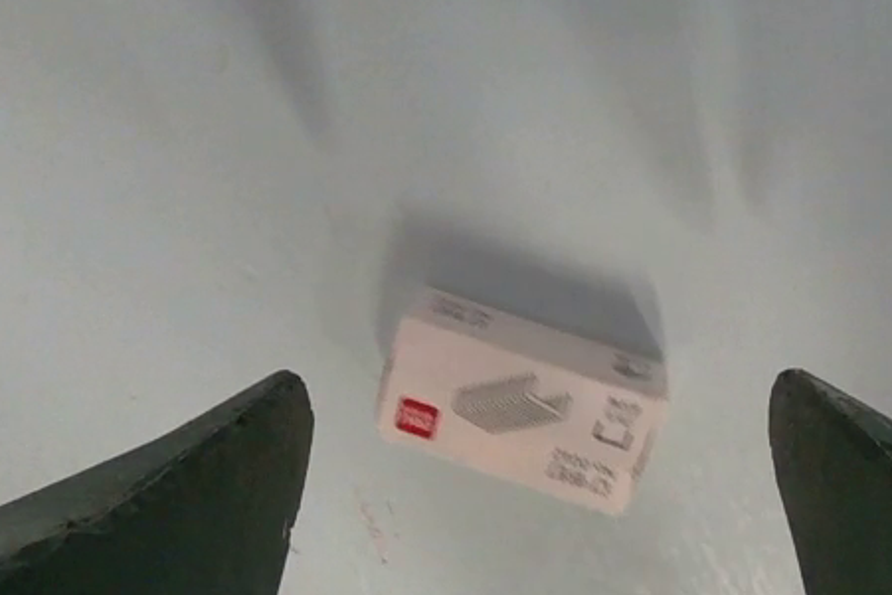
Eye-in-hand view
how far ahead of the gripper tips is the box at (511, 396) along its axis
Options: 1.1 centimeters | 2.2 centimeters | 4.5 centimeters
1.1 centimeters
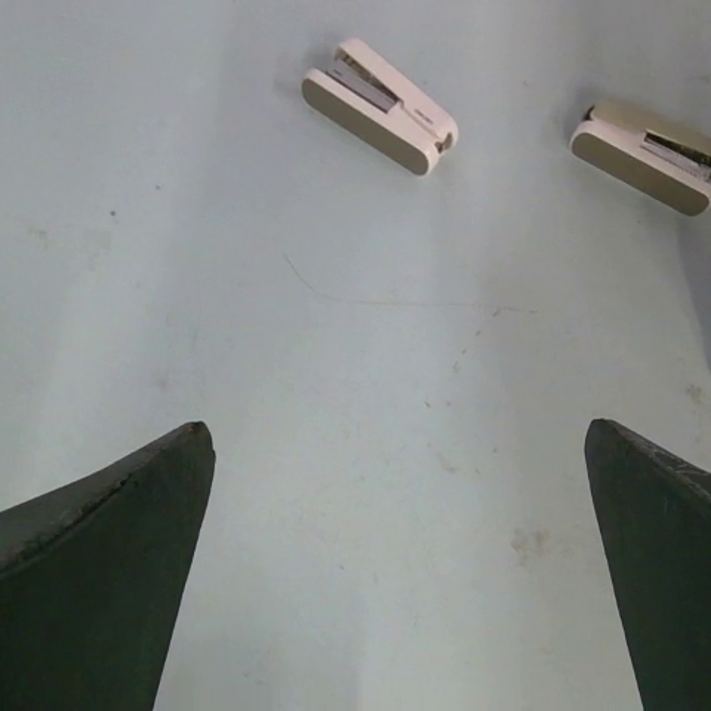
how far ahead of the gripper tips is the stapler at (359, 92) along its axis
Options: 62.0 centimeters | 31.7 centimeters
31.7 centimeters
